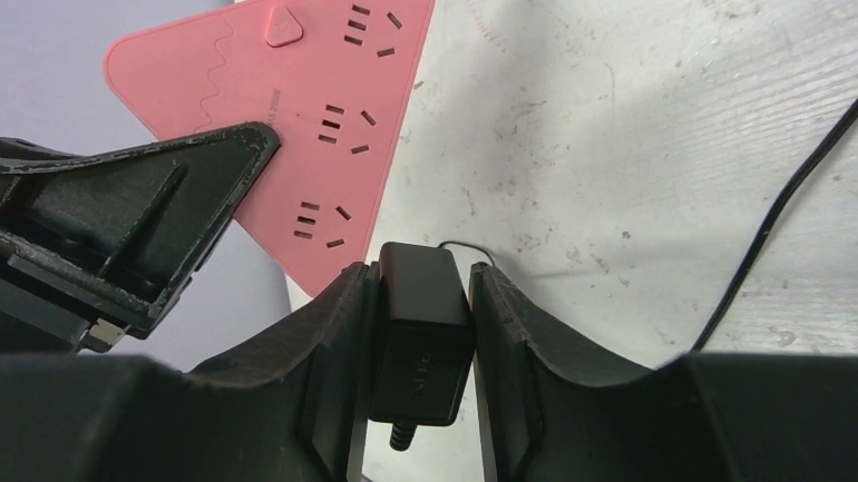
Determine whether the black plug is narrower than 4.3 centimeters. Write 1 for yes and 0 for no.
1
From end to end, how long is the black plug (cm)?
roughly 5.7 centimeters
What's the depth to the black plug (cm)?
roughly 12.2 centimeters
